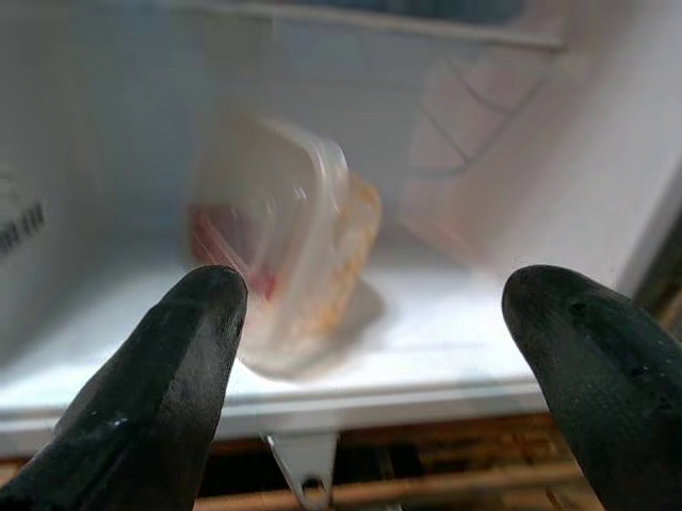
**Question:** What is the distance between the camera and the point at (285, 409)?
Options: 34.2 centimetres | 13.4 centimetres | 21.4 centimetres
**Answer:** 21.4 centimetres

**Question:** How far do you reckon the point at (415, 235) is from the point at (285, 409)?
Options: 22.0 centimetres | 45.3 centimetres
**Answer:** 22.0 centimetres

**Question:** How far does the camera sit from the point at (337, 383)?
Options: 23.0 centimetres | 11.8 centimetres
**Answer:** 23.0 centimetres

